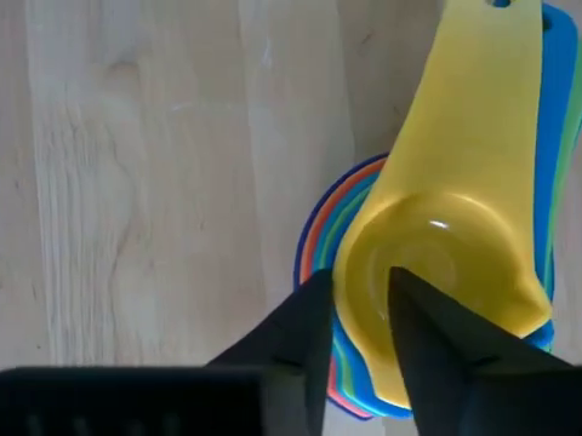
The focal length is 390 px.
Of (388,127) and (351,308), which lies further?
(388,127)

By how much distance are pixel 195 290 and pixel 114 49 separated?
0.381ft

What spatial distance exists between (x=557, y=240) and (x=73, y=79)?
237 millimetres

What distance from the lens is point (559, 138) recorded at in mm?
109

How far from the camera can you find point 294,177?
0.18 metres

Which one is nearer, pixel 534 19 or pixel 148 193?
pixel 534 19

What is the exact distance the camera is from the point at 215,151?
0.18 metres

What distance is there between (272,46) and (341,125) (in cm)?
4.9

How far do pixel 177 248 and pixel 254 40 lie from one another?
0.10m

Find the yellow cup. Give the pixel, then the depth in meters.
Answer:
(471,230), 0.109 meters

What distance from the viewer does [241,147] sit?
0.599 feet

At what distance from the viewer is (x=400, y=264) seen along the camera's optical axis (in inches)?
4.45

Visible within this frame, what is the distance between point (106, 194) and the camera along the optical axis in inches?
7.22

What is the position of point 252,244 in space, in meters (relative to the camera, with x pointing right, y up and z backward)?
(-0.017, -0.012, -0.180)

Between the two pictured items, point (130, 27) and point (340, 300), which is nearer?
point (340, 300)

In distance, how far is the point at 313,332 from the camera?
6.8 cm

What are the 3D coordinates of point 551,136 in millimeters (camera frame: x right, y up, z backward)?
(77, 24, -109)

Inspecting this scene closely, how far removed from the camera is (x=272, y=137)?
18.2cm
